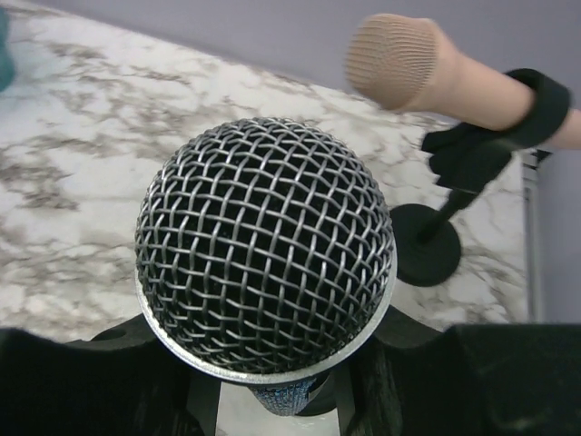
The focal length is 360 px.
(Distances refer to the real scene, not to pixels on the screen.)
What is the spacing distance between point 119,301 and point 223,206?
0.369m

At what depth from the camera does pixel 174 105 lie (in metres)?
0.527

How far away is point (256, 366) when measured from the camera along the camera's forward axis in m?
0.073

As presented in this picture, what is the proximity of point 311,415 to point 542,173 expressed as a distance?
510 mm

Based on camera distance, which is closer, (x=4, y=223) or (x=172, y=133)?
(x=4, y=223)

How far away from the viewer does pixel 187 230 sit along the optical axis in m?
0.072

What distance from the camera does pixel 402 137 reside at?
0.540 m

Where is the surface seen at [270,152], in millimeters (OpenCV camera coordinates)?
(-5, -14, 76)

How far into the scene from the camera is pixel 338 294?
0.072 metres

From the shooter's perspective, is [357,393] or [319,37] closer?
[357,393]

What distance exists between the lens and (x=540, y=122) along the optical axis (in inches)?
9.15

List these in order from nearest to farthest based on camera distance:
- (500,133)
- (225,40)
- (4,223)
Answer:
(500,133) < (4,223) < (225,40)

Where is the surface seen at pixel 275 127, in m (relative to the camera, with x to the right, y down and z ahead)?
(-0.004, -0.021, 0.082)

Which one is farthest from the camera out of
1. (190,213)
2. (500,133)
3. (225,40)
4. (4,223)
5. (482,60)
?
(225,40)

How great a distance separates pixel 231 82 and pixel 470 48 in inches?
13.63

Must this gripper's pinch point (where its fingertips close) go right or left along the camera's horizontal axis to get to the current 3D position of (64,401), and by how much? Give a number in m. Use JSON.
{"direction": "left", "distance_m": 0.024}

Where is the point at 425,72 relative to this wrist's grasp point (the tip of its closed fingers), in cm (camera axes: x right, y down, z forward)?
(7.3, -9.4, 2.9)

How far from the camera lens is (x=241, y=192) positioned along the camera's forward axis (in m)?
0.071

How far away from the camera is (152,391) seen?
0.217 ft

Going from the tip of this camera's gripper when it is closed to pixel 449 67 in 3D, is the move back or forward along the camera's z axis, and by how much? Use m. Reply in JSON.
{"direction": "forward", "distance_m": 0.034}

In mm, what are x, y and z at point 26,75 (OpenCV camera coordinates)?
(-398, -215, 526)

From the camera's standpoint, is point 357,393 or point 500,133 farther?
point 500,133

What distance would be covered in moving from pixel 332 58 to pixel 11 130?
463 millimetres

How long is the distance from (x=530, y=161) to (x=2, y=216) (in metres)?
0.745

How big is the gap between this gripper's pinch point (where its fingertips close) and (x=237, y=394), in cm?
25.9

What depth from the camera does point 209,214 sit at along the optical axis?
0.071m

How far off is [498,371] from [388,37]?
0.583ft
